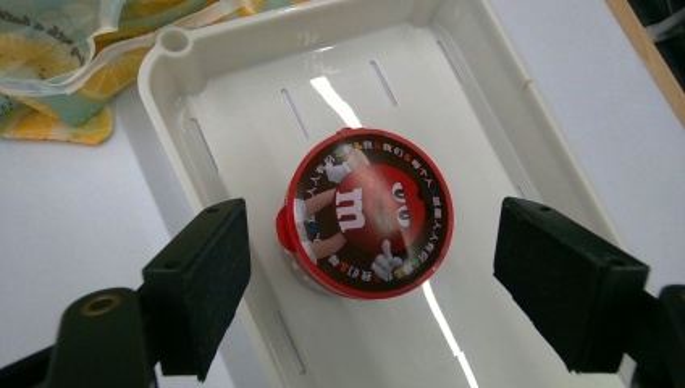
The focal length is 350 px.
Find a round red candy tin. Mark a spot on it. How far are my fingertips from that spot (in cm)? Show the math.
Where the fingertips would meet: at (369, 214), depth: about 11.2 cm
Round red candy tin: at (364, 220), depth: about 12.6 cm
Forward = object depth - fingertip depth = 12.6 - 11.2 = 1.4 cm
Right of the fingertips: about -0.1 cm
Down from the fingertips: about 0.3 cm
Total distance = sqrt(forward^2 + right^2 + down^2) = sqrt(1.4^2 + (-0.1)^2 + 0.3^2) = 1.4 cm
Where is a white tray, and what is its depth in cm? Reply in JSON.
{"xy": [417, 65], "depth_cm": 24.1}
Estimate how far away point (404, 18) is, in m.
0.239
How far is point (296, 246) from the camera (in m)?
0.122
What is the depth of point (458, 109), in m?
0.241
